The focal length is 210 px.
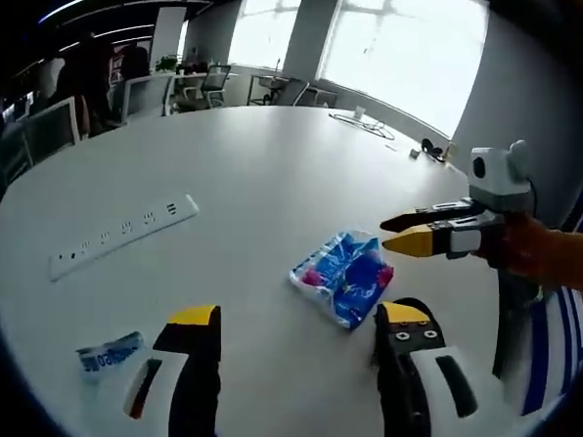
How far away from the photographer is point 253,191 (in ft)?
1.24

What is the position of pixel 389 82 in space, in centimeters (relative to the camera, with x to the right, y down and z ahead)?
(102.5, -143.9, 165.4)

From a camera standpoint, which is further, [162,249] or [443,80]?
[443,80]

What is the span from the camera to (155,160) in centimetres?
39.1

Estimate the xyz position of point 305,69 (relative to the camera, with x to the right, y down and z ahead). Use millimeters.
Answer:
(166, -1942, 2192)

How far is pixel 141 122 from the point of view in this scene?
0.56 meters

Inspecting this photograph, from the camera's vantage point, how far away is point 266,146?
21.35 inches

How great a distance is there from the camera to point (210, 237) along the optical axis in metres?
0.28

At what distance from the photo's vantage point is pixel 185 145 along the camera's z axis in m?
0.47

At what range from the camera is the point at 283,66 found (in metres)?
2.38

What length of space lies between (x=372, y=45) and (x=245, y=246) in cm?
251.6

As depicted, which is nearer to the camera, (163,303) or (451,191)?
(163,303)

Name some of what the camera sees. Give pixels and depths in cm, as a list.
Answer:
- white power strip (122, 235): 23.3 cm
- broad white table (274, 169): 45.3 cm
- blue packet (342, 278): 22.7 cm

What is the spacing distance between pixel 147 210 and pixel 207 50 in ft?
17.61

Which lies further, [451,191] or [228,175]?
[451,191]

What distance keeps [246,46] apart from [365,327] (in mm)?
4214

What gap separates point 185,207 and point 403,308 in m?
0.32

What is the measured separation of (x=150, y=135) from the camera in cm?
48.7
